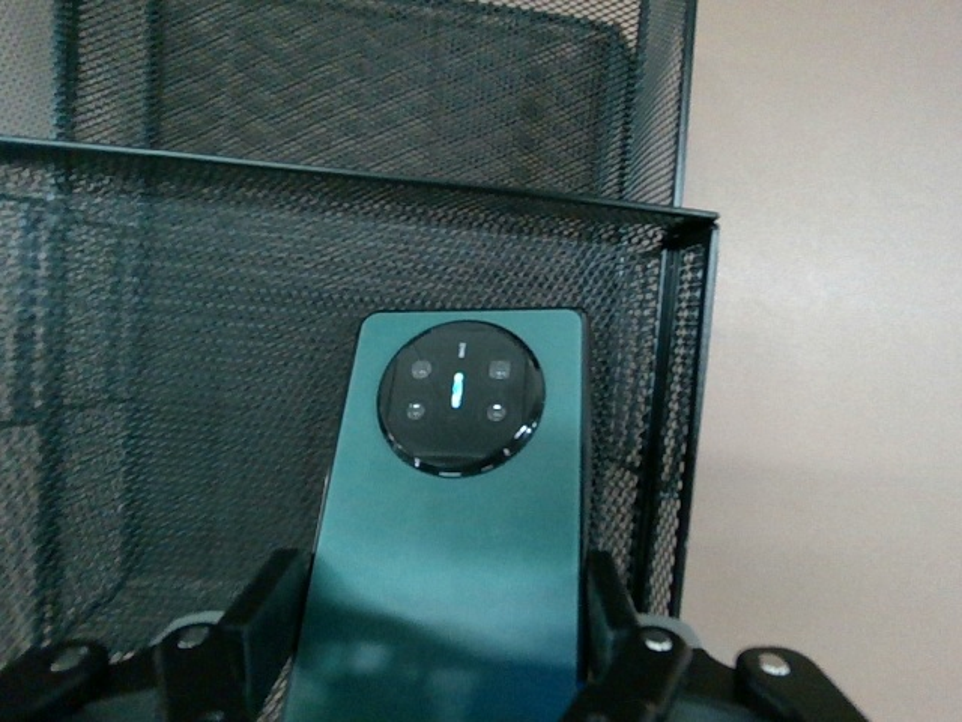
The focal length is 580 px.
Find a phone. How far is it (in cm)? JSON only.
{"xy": [442, 609], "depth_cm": 13.3}
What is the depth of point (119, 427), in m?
0.294
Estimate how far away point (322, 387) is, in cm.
31.1
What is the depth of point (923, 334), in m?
0.342
